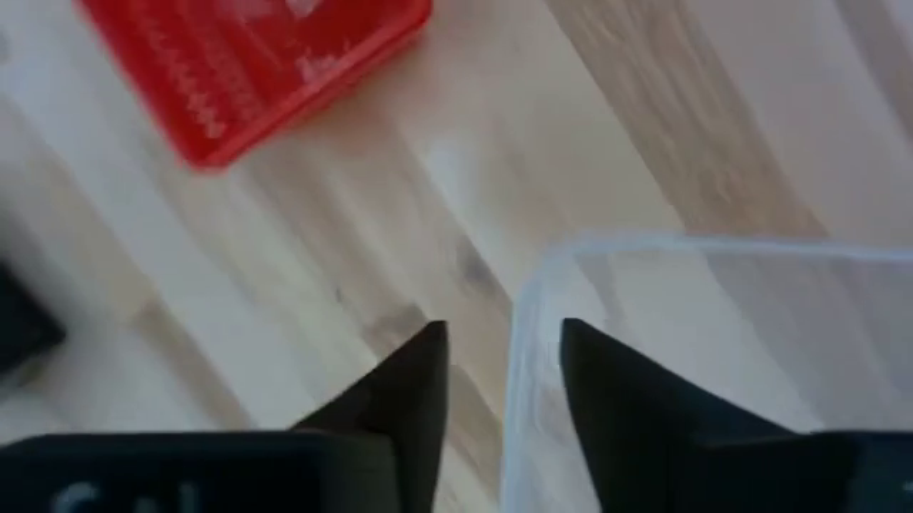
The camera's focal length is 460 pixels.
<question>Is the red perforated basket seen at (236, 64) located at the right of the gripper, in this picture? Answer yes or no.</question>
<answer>no</answer>
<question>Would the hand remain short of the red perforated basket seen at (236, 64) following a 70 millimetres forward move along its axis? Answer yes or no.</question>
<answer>yes</answer>
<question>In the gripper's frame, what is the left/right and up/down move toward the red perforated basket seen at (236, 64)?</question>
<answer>120 millimetres left / 69 millimetres up</answer>
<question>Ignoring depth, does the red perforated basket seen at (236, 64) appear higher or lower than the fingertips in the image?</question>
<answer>higher</answer>
